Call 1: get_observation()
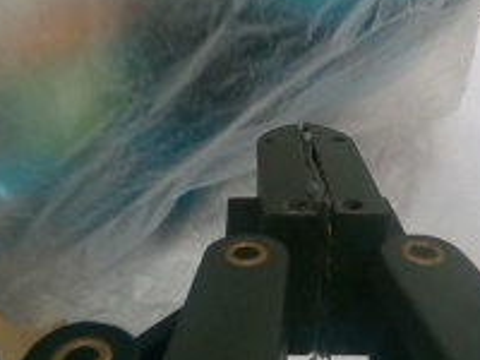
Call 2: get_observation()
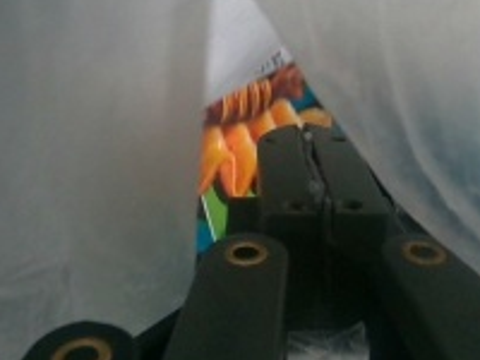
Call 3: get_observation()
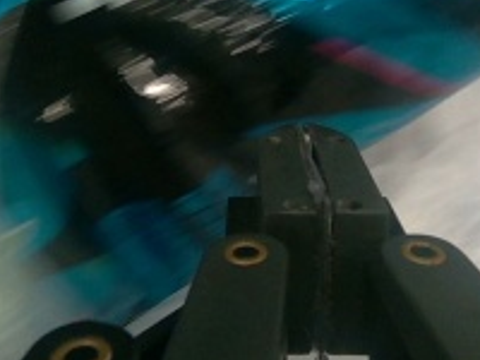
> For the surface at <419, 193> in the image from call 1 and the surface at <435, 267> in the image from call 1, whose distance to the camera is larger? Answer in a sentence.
Between the surface at <419, 193> in the image from call 1 and the surface at <435, 267> in the image from call 1, the greater distance from the camera belongs to the surface at <419, 193> in the image from call 1.
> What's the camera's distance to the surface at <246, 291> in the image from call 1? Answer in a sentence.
The estimated depth of the surface at <246, 291> in the image from call 1 from the camera is 6.6 centimetres.
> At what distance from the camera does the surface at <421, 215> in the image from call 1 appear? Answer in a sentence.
The depth of the surface at <421, 215> in the image from call 1 is 21.7 centimetres.
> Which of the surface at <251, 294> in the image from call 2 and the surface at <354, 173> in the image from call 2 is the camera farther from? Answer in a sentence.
Out of the surface at <251, 294> in the image from call 2 and the surface at <354, 173> in the image from call 2, the one further from the camera is the surface at <354, 173> in the image from call 2.
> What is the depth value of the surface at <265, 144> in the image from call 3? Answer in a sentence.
The surface at <265, 144> in the image from call 3 has a depth from the camera of 10.0 centimetres.
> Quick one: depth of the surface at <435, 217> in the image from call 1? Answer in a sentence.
The estimated depth of the surface at <435, 217> in the image from call 1 from the camera is 21.5 centimetres.
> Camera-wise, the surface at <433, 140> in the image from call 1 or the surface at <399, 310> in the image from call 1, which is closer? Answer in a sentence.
Between the surface at <399, 310> in the image from call 1 and the surface at <433, 140> in the image from call 1, the nearer to the camera turns out to be the surface at <399, 310> in the image from call 1.
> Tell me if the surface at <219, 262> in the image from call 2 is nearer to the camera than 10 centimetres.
Yep.
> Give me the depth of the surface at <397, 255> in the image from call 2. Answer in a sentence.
The surface at <397, 255> in the image from call 2 is at a depth of 7.2 centimetres.
